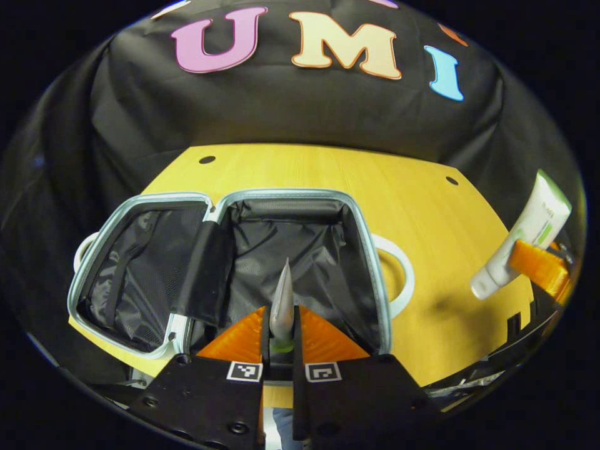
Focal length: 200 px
Can you tell how far the spot at 172,174 is from the camera?
A: 20.1in
B: 41.4in
A
Estimate depth: the spot at 392,162.
A: 5.9in
B: 9.4in
C: 15.0in
D: 23.8in
D
Of the spot at 309,249 and the spot at 337,299, which is a longer way from the camera?
A: the spot at 337,299
B: the spot at 309,249
B
Find the distance between the spot at 357,258 and the camera.
A: 10.6in
B: 22.2in
A
I'd like the distance from the camera to the spot at 296,337.
A: 2.0in
B: 1.1in
C: 6.5in
D: 3.6in
D
Find the depth of the spot at 245,159.
A: 10.4in
B: 47.7in
C: 102.1in
D: 22.3in
D
What is the true 3D distance from the spot at 172,174 to the spot at 392,162?
A: 7.3in
B: 3.7in
C: 14.4in
D: 28.3in
D
